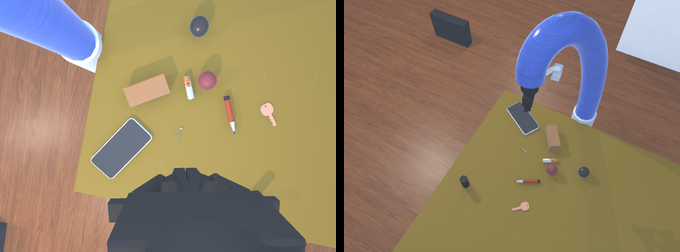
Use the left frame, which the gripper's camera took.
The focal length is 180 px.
Say which is nearer to the lens: pixel (305, 225) or the battery at (188, 87).
battery at (188, 87)
Say which is nearer to the lens: the key at (268, 112) or pixel (8, 167).
key at (268, 112)
How far does the camera sit from the marker at (229, 112) (cm)? Leave out the unit.
39.1
